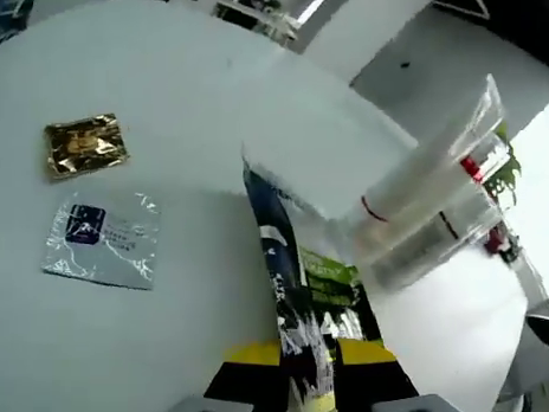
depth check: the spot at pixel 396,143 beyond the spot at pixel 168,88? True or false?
True
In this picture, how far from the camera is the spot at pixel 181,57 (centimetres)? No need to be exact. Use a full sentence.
The camera is separated from the spot at pixel 181,57 by 31cm.
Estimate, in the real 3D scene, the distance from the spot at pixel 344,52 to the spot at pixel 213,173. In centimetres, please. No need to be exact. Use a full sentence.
A straight line from the spot at pixel 344,52 to the spot at pixel 213,173 would be 273cm long.
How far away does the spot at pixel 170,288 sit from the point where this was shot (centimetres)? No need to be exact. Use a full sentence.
From where the picture was taken, the spot at pixel 170,288 is about 11cm away.
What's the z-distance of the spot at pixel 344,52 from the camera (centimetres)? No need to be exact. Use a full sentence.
The spot at pixel 344,52 appears at a camera distance of 224cm.
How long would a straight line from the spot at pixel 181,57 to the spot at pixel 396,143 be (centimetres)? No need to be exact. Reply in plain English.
Straight-line distance, the spot at pixel 181,57 to the spot at pixel 396,143: 66cm.
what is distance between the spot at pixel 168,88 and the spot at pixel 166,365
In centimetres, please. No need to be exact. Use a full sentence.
The actual distance between the spot at pixel 168,88 and the spot at pixel 166,365 is close to 25cm.
